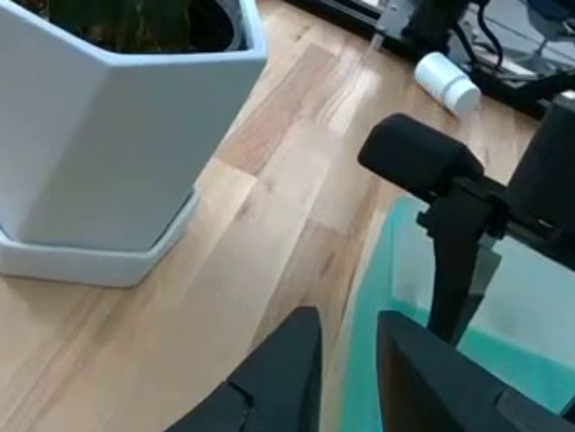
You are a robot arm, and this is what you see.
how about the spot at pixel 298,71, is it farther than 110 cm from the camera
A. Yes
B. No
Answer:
B
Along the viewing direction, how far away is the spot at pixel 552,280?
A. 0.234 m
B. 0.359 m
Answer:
B
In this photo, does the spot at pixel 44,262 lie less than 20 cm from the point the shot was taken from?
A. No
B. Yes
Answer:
A
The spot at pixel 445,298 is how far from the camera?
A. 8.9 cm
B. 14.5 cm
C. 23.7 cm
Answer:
C
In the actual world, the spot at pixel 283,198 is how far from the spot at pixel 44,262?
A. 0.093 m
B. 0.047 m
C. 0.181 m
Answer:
C
